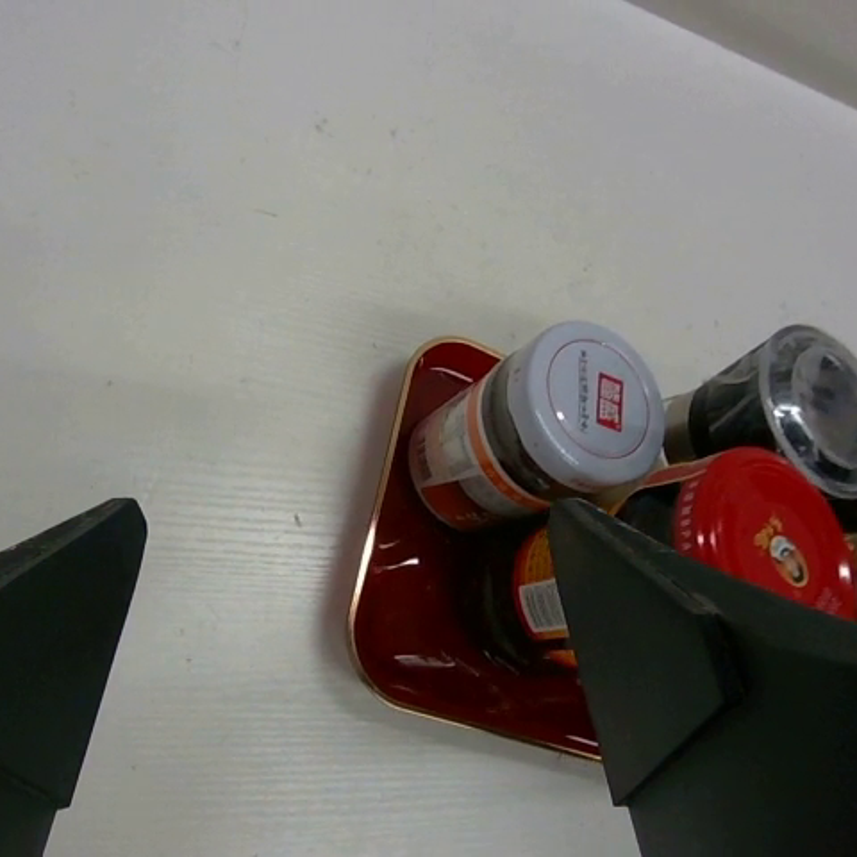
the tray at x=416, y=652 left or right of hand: right
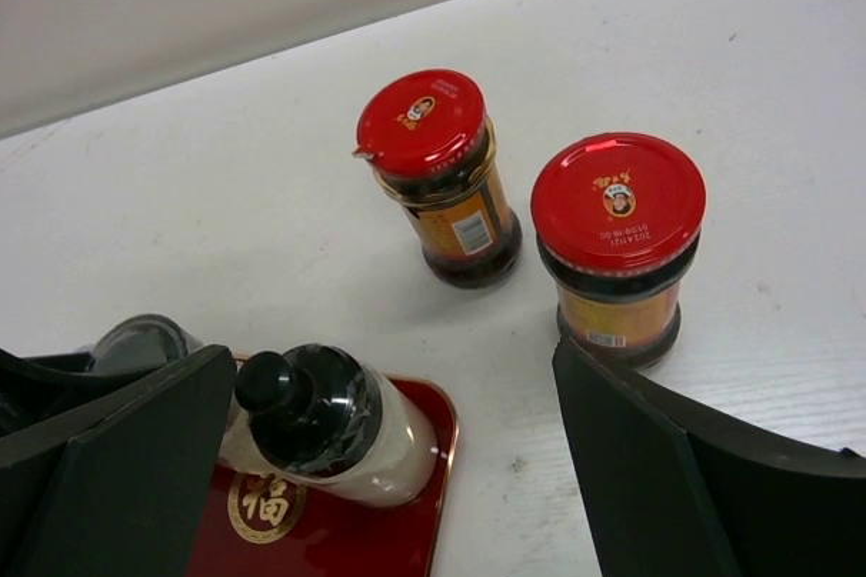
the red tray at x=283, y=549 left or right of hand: left
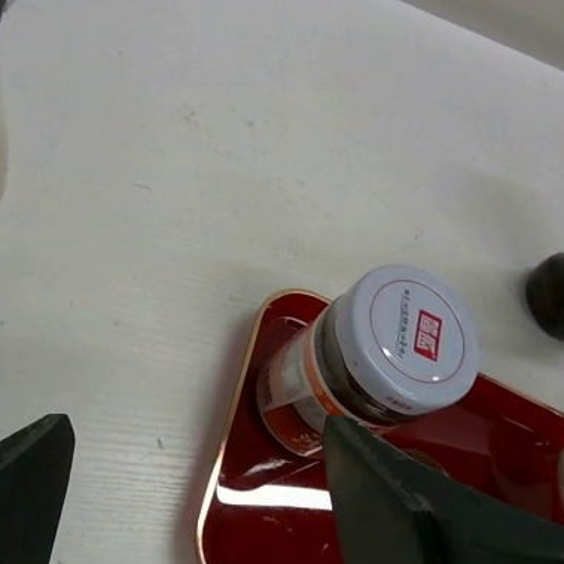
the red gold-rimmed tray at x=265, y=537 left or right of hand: right
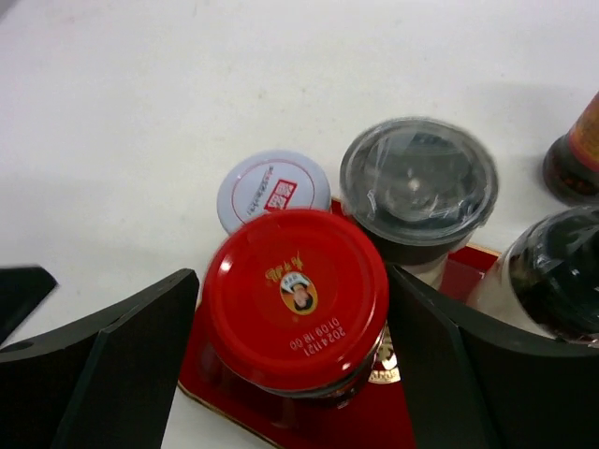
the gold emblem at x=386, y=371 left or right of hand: right
